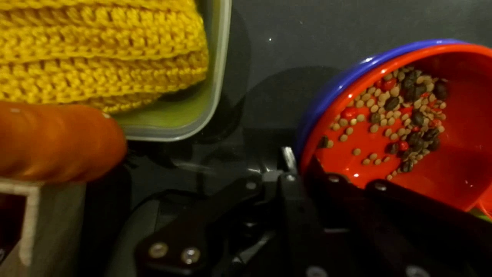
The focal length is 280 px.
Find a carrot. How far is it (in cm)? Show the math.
Location: (63, 141)
Edge pixels: (61, 182), (64, 105)
Size in pixels = √((64 - 61)² + (182 - 105)²) = 77 px
Actual size ≈ 3.3 cm
Distance from the camera = focal length × actual size / size in pixels = 280 × 3.3 / 77 = 12.0 cm
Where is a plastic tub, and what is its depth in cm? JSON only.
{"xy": [168, 121], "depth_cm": 19.0}
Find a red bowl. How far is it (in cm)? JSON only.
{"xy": [450, 176], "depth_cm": 18.9}
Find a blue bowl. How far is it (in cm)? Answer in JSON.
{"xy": [346, 78], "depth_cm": 13.6}
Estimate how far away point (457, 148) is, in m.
0.185
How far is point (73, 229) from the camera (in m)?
0.247
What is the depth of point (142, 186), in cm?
26.9
